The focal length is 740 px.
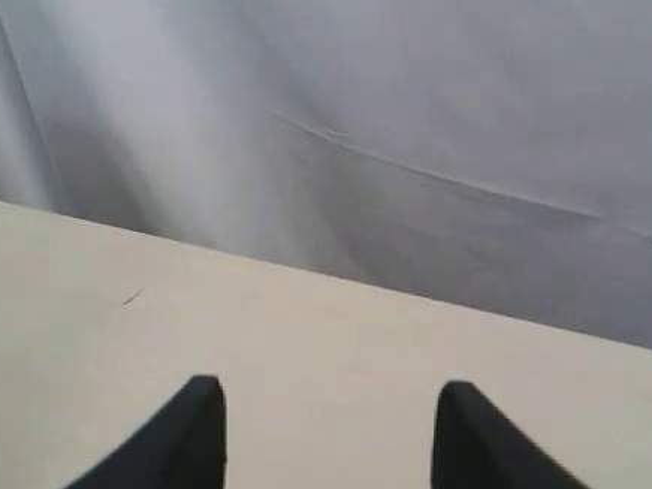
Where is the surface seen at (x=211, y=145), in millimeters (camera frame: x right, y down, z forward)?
(-142, -123, 912)

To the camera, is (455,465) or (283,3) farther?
(283,3)

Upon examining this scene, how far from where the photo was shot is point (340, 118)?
82.6 cm

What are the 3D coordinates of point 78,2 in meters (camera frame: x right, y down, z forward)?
(-0.283, -0.277, 0.841)

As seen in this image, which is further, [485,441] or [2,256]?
[2,256]

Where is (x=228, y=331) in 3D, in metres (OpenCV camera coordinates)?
(-0.069, 0.061, 0.516)

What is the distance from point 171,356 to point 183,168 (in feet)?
1.537

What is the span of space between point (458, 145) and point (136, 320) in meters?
0.404

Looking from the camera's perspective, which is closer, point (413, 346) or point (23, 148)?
point (413, 346)

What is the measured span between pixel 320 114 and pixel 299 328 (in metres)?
0.380

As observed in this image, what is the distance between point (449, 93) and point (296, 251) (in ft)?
1.111

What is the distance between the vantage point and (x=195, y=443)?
94mm

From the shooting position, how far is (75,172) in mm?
1039

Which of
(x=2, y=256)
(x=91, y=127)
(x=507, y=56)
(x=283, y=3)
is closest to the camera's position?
(x=2, y=256)

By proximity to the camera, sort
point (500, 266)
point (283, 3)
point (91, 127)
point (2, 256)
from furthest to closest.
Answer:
point (91, 127)
point (500, 266)
point (283, 3)
point (2, 256)

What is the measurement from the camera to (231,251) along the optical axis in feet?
3.249

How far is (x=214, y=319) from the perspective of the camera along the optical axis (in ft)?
1.728

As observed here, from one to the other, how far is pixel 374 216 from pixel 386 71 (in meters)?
0.193

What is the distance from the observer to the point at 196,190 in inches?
37.19

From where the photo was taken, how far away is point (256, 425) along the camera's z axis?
0.450 m

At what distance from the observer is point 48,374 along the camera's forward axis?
496 millimetres

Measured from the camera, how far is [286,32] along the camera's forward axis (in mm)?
788

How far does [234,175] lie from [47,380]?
0.486 meters
